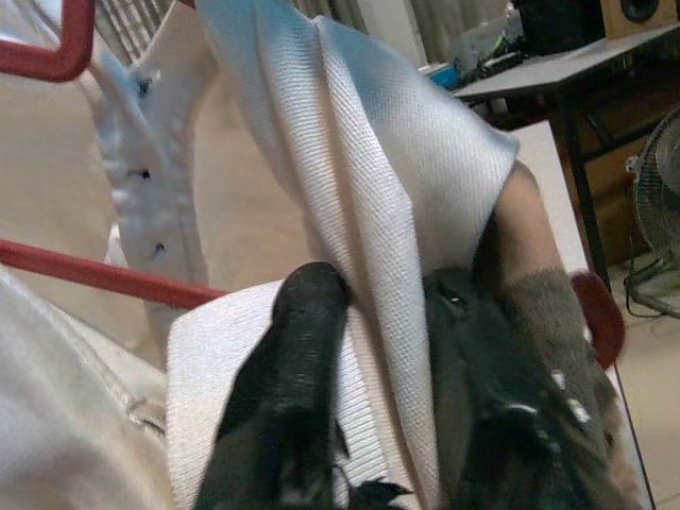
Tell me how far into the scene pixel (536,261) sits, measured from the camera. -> 8.6 cm.
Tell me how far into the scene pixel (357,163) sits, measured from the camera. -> 8.3 cm.
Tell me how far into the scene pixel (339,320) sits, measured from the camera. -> 8.0 cm.
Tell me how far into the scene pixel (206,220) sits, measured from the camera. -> 17.2 cm.
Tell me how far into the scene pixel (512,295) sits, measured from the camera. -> 8.5 cm.
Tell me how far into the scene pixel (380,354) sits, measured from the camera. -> 8.0 cm.
